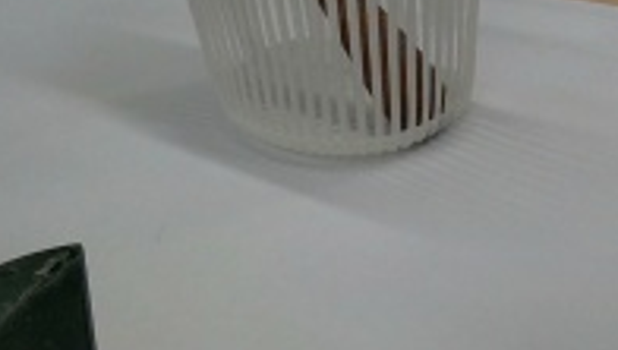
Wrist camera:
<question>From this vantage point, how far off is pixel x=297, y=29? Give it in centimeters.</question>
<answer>26.6 cm</answer>
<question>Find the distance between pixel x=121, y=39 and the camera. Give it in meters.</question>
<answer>0.457 m</answer>
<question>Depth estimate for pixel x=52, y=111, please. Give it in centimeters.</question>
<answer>38.1 cm</answer>
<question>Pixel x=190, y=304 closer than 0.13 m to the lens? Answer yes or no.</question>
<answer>no</answer>
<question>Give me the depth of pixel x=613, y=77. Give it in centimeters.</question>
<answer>33.4 cm</answer>
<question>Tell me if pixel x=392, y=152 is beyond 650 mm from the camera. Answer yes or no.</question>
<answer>no</answer>
